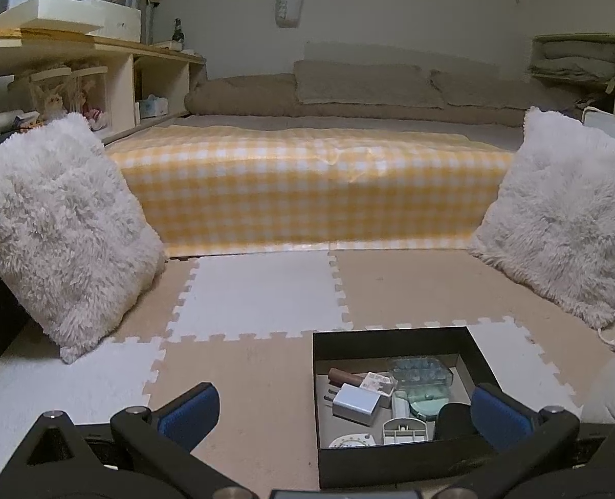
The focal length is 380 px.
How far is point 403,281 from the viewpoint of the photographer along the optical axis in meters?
0.700

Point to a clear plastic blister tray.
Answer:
[420, 369]

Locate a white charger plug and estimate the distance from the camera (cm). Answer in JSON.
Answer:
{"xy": [356, 403], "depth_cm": 39.8}

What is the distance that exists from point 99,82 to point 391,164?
909 mm

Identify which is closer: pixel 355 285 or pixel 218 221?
pixel 355 285

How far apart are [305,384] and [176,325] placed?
0.248 m

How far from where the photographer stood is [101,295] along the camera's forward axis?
21.40 inches

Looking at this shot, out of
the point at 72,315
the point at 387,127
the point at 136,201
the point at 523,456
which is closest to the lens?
the point at 523,456

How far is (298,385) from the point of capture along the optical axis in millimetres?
463

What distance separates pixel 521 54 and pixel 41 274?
8.572 feet

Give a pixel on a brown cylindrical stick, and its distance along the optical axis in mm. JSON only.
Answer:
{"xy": [346, 377], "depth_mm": 445}

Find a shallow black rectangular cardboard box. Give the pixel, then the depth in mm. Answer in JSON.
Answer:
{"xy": [397, 464], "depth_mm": 305}

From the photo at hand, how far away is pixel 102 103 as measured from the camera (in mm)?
1003

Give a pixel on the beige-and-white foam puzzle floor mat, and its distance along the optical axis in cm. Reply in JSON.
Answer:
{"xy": [254, 293], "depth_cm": 67.7}

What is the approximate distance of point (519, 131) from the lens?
176.7 centimetres

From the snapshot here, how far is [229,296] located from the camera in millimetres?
669

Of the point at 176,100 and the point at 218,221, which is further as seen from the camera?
the point at 176,100

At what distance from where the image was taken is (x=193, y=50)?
1.863 m

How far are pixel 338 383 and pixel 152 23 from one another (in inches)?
87.45

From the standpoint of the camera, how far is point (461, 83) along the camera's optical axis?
6.226ft

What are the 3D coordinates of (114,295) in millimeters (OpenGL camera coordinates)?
(-318, -66, -568)

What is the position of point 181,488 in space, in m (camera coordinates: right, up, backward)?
(-0.025, -0.044, -0.059)
